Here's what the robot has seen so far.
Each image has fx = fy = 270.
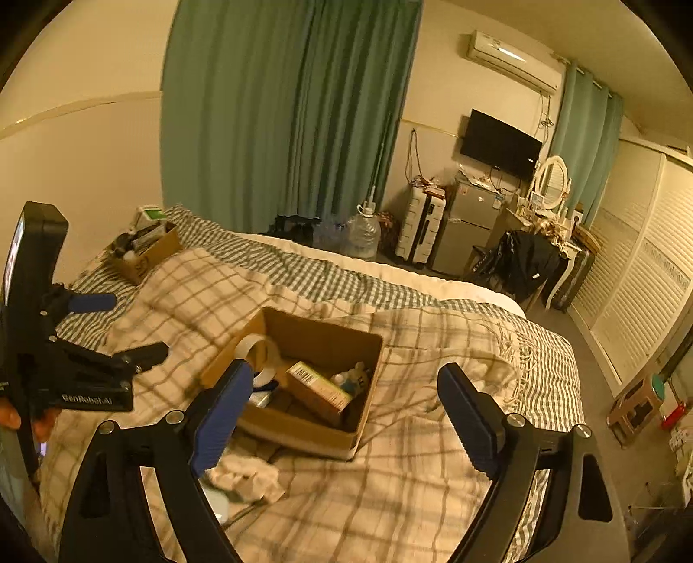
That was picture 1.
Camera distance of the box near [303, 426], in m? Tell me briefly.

0.28 meters or so.

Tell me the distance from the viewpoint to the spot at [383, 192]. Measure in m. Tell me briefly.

Somewhere near 2.29 meters.

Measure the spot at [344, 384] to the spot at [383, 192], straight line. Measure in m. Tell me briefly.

~2.18 meters

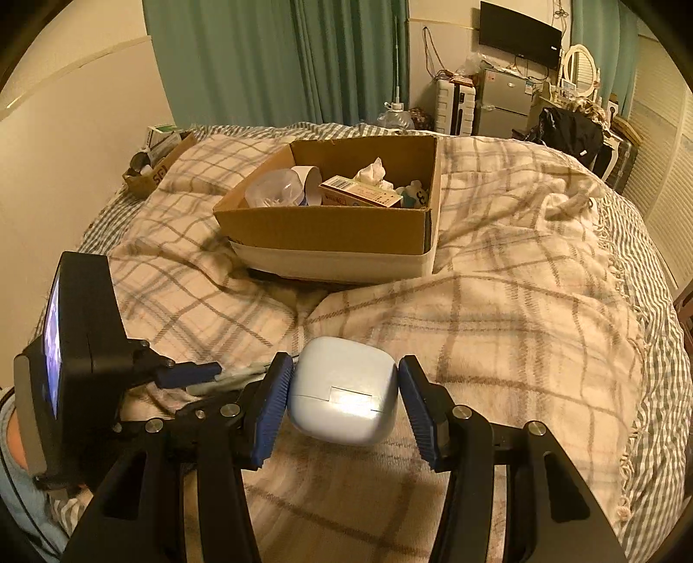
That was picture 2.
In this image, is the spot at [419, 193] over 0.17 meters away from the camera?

yep

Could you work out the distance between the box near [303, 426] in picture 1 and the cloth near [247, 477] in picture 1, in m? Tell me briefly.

Just about 0.11 meters.

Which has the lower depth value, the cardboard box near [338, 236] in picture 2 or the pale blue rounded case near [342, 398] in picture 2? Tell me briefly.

It looks like the pale blue rounded case is nearer.

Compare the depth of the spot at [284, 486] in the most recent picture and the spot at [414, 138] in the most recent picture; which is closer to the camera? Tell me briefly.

It looks like the spot at [284, 486] in the most recent picture is nearer.

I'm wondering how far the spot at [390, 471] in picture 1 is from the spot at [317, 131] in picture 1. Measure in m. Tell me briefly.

2.47 meters or so.

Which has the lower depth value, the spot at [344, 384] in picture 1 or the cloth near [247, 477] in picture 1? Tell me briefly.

The cloth near [247, 477] in picture 1, it seems.

